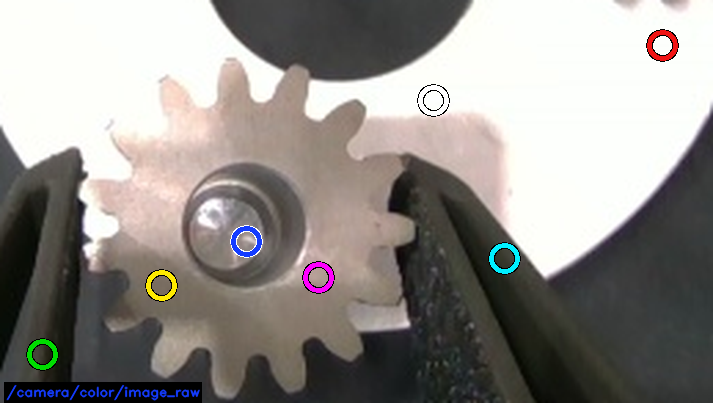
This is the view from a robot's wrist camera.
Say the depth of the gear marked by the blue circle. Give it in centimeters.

The gear marked by the blue circle sits about 11.1 cm away.

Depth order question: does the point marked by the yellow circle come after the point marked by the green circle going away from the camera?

yes

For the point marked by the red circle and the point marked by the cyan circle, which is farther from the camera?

The point marked by the red circle lies farther out.

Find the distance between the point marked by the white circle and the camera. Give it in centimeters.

Its depth is about 16.4 cm.

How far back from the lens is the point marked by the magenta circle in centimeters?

Roughly 10.8 cm.

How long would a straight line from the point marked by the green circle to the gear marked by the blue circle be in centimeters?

3.4 cm

